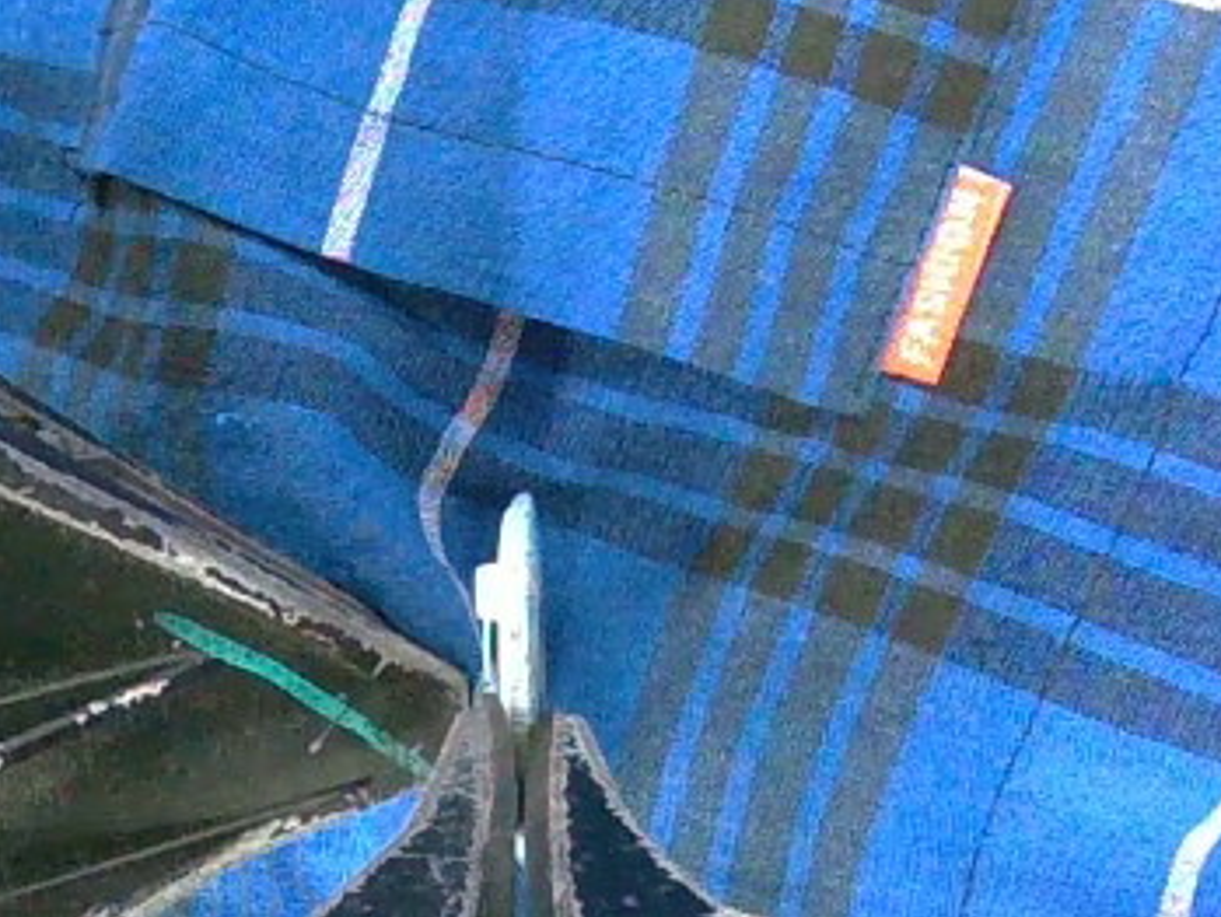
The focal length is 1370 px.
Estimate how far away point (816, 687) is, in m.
0.168
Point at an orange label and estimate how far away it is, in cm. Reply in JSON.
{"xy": [939, 274], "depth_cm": 15.9}
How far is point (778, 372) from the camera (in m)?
0.163
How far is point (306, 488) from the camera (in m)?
0.172
